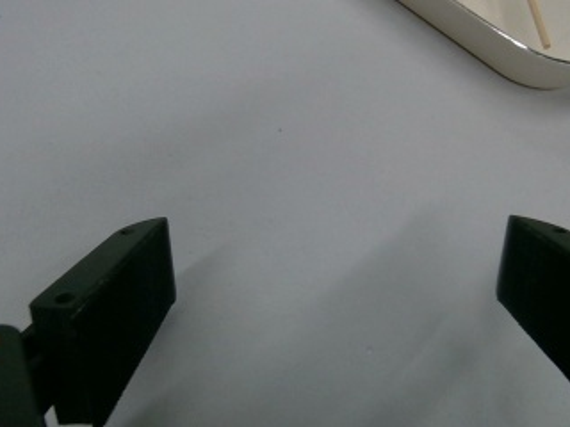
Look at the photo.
**Question:** What's the distance to the surface at 195,210 from the camera position?
(a) 85 mm
(b) 123 mm
**Answer:** (b)

**Question:** Estimate the distance from the camera to the surface at 273,242.
(a) 119 mm
(b) 235 mm
(c) 60 mm
**Answer:** (a)

**Question:** Identify the one closer to the camera: the surface at 150,232 or the surface at 218,128.
(a) the surface at 150,232
(b) the surface at 218,128
**Answer:** (a)

**Question:** From where the camera sits, does the surface at 519,271 lie nearer than the surface at 173,171?
(a) No
(b) Yes
**Answer:** (b)

**Question:** How far is the surface at 98,274 from me, looking through this camera?
(a) 67 mm
(b) 36 mm
**Answer:** (a)

